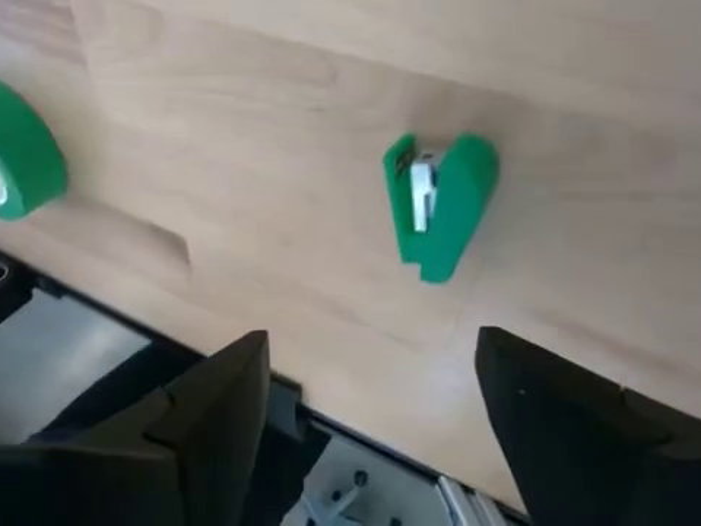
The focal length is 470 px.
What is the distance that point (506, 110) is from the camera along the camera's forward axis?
0.398ft

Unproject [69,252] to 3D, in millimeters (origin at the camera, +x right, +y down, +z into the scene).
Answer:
(-187, -7, 302)

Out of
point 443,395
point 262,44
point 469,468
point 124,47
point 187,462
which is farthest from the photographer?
point 469,468

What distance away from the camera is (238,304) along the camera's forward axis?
24.4 centimetres

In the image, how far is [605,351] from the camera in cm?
15.6

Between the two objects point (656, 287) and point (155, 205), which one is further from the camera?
point (155, 205)

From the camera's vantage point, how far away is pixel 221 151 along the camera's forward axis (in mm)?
177

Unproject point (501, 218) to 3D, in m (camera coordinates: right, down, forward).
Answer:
(0.045, -0.013, 0.142)

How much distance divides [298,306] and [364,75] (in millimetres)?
117

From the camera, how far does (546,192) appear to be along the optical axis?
0.428 feet

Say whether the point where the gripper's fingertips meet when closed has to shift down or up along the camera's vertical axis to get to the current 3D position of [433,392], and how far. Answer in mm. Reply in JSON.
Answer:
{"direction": "down", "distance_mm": 39}

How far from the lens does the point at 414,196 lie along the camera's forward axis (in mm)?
131

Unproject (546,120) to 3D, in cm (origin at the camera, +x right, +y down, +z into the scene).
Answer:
(4.8, -3.5, 11.8)

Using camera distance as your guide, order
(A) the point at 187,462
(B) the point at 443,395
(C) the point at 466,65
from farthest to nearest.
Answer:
(B) the point at 443,395 → (C) the point at 466,65 → (A) the point at 187,462

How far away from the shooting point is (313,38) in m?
0.13

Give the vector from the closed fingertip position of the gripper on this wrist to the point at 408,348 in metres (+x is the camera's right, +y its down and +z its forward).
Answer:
(0.020, 0.017, 0.093)

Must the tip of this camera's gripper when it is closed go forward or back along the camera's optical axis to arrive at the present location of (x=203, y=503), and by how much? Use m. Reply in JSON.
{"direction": "back", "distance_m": 0.045}

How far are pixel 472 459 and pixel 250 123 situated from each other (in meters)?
0.19

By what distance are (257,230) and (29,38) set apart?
0.12 m

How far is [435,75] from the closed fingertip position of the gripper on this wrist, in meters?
0.07

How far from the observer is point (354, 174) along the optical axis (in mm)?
156

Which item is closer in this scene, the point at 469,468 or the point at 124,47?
the point at 124,47

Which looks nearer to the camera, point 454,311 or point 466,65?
point 466,65

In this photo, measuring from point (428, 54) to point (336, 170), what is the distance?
5.0cm

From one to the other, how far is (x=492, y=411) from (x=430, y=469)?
186 mm

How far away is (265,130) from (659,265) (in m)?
0.12

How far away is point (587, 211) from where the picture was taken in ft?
0.42
